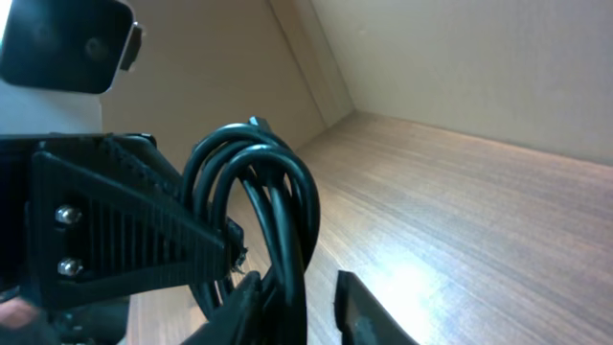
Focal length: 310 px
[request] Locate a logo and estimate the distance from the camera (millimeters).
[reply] logo not found
[request] How far into the scene is the surface at (263, 103), counting from the camera in millimeters?
[reply] about 871mm
